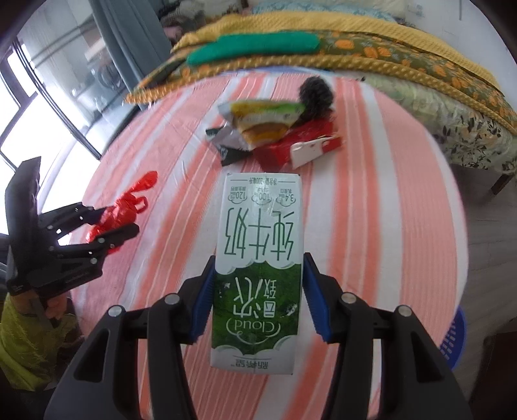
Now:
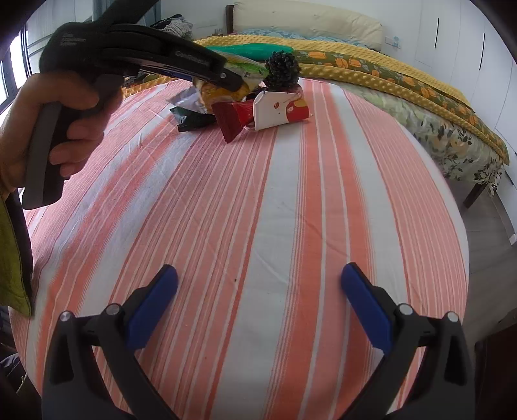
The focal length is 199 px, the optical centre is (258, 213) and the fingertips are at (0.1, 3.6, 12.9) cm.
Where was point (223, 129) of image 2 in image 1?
[265, 169]
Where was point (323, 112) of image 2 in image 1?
[355, 131]
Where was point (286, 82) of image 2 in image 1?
[320, 112]
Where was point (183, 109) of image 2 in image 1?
[226, 146]
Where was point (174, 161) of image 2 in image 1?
[224, 200]
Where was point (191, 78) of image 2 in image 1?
[228, 119]
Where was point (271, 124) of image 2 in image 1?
[308, 160]
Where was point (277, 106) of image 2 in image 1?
[313, 146]
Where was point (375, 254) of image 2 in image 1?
[380, 291]
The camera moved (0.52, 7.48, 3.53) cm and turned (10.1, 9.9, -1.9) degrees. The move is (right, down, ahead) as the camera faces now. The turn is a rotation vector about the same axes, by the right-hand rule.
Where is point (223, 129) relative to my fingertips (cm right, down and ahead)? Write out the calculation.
Same point in image 1: (265, 169)
Lens distortion: too large to triangulate
Estimated depth ≈ 18.1 cm
Right of the camera ≈ -3.4 cm
Down from the camera ≈ -8.2 cm
From the fingertips = (right, down, depth) - fingertips = (-3.4, -8.2, 18.1) - (0.1, 3.6, 12.9) = (-3.5, -11.8, 5.2) cm
Between the fingers? no
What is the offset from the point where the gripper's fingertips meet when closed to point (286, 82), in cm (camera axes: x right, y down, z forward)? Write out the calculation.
Same point in image 1: (320, 112)
Lens distortion: too large to triangulate
Estimated depth ≈ 19.1 cm
Right of the camera ≈ 3.3 cm
Down from the camera ≈ -15.1 cm
From the fingertips = (right, down, depth) - fingertips = (3.3, -15.1, 19.1) - (0.1, 3.6, 12.9) = (3.2, -18.7, 6.2) cm
Between the fingers? no
